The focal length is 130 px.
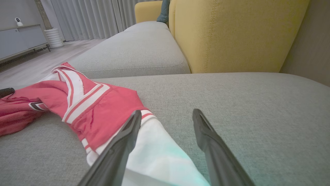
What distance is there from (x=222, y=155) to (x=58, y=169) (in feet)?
0.496

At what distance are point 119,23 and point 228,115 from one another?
3.732 m

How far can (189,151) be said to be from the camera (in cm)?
13.3

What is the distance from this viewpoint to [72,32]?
10.183 ft

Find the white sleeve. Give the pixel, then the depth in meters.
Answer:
(159, 154), 0.107 meters

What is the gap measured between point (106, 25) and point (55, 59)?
1744 millimetres

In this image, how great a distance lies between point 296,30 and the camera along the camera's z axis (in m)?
0.360

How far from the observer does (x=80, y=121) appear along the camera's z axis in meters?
0.141

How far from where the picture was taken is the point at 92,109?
148 mm

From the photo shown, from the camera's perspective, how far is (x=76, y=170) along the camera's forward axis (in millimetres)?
121

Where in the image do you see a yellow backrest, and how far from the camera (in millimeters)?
[232, 33], 367 millimeters

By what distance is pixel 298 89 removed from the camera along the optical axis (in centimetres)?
23.9

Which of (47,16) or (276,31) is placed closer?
(276,31)

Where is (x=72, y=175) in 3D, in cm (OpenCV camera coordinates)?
(-8.8, 6.8, 11.7)

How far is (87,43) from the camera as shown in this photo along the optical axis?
2.764 metres

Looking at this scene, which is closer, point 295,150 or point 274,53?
point 295,150

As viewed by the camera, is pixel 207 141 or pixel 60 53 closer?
pixel 207 141

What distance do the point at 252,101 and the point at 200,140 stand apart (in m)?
0.171

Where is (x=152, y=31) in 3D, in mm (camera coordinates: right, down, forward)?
(-111, -637, 1110)
